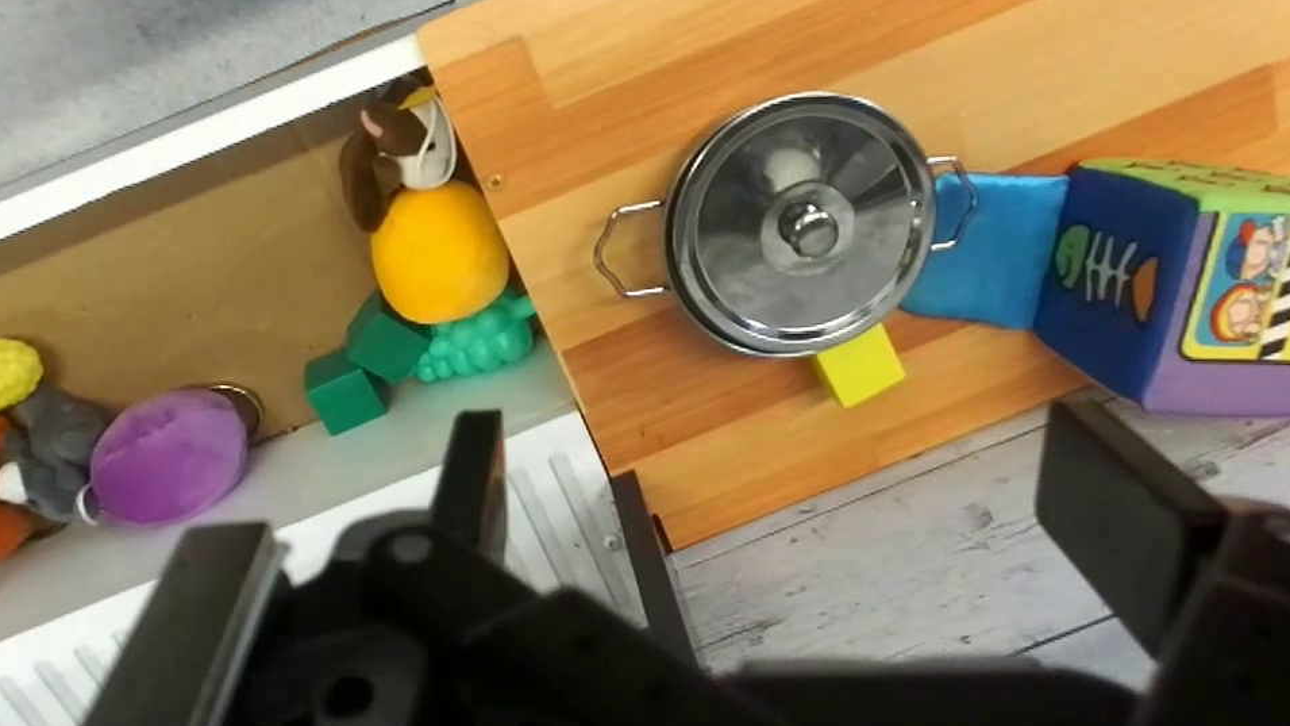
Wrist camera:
Prompt: what depth is the lid at
Give it in cm.
Response: 37.3

Prompt: Would a 5 centimeters slot accommodate the lid widthwise? Return a boolean.
Response: false

Prompt: Estimate depth: the yellow block seen at (859,368). Give it in cm.
Response: 41.2

